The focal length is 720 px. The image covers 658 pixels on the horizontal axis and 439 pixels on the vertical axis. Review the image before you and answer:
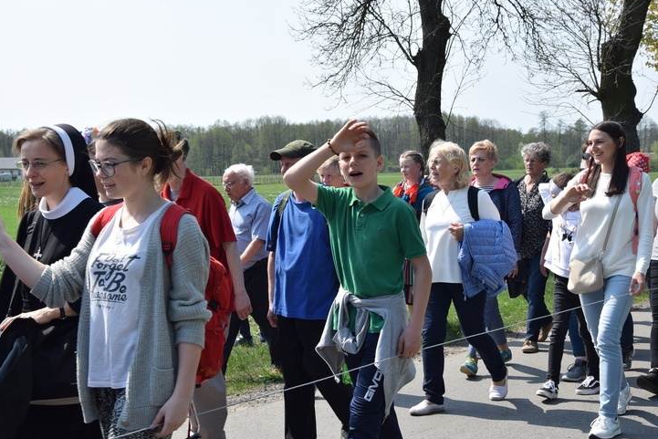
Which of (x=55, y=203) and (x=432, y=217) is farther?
(x=432, y=217)

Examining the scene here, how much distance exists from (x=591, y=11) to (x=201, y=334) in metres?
12.6

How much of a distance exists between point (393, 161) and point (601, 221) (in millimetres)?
12629

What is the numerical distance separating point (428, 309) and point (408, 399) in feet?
2.65

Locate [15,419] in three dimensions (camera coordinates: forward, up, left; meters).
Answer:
(2.94, -0.82, 1.28)

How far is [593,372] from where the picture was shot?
5998mm

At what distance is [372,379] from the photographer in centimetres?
362

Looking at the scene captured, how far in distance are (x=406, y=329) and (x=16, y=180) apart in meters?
73.8

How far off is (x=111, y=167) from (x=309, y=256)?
195 cm

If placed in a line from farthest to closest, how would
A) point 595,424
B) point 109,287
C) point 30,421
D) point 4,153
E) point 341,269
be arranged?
point 4,153, point 595,424, point 341,269, point 30,421, point 109,287

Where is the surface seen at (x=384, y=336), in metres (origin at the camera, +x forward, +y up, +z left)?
(3.65, -0.59, -0.28)

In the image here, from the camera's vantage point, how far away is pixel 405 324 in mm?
3759

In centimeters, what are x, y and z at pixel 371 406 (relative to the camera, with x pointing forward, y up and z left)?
(360, -93, -21)

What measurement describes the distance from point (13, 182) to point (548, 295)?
214 feet

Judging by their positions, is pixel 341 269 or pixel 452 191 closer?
pixel 341 269

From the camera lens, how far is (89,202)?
333 centimetres

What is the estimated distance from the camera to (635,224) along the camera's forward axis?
200 inches

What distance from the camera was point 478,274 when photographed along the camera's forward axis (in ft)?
17.8

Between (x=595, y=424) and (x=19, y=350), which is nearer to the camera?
(x=19, y=350)

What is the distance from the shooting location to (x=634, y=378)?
632cm

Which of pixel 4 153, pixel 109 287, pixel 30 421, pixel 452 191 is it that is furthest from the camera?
pixel 4 153

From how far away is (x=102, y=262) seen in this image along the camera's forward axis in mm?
2772

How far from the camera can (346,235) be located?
12.6ft
